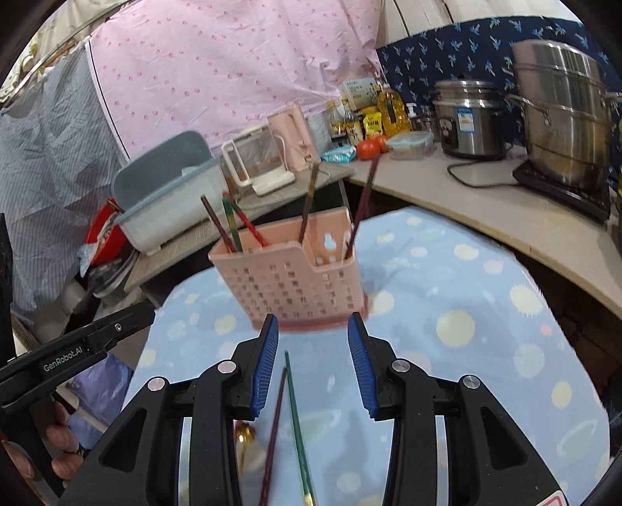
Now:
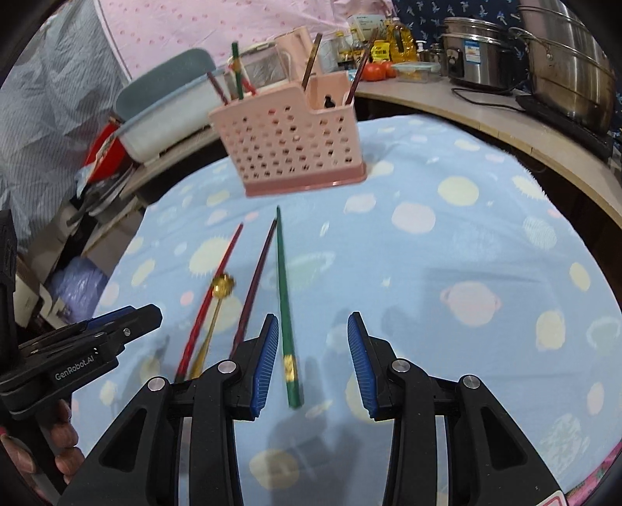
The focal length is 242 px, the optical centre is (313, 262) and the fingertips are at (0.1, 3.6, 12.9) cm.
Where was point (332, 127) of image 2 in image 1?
[334, 281]
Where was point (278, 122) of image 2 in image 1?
[279, 276]
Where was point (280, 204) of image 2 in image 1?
[287, 349]
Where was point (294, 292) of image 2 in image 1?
[308, 444]
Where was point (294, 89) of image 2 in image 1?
[293, 249]
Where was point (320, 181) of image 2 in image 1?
[324, 322]
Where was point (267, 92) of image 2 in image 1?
[267, 248]
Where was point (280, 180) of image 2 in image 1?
[286, 322]
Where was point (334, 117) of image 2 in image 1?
[335, 272]
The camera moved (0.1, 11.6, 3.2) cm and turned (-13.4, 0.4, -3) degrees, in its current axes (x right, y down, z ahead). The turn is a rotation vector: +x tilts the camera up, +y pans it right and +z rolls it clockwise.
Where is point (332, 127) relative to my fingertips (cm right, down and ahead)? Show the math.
Match in image 1: (334, 281)
Lens distortion: too large to triangulate
Estimated depth ≈ 25.4 cm
Right of the camera ≈ 2.4 cm
Down from the camera ≈ -16.0 cm
From the fingertips = (right, down, depth) - fingertips = (2.4, -16.0, 25.4) - (0.1, 3.6, 12.9) = (2.3, -19.6, 12.5) cm
Between the fingers? no
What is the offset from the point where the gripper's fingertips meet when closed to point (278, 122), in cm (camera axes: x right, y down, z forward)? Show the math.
Match in image 1: (279, 276)
Lens distortion: too large to triangulate
Estimated depth ≈ 25.9 cm
Right of the camera ≈ -4.3 cm
Down from the camera ≈ -17.1 cm
From the fingertips = (right, down, depth) - fingertips = (-4.3, -17.1, 25.9) - (0.1, 3.6, 12.9) = (-4.4, -20.7, 13.0) cm
Between the fingers? no
